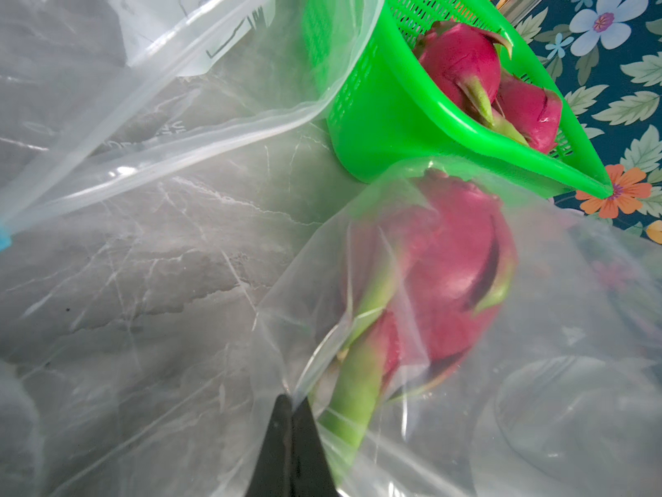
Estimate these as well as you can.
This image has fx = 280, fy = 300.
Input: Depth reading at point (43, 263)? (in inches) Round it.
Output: 4 inches
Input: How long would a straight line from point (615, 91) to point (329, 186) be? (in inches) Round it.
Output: 25 inches
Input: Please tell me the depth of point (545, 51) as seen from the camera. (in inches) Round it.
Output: 24 inches
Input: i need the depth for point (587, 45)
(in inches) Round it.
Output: 22 inches
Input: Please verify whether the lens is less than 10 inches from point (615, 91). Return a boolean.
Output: false
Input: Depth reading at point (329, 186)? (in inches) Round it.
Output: 9 inches
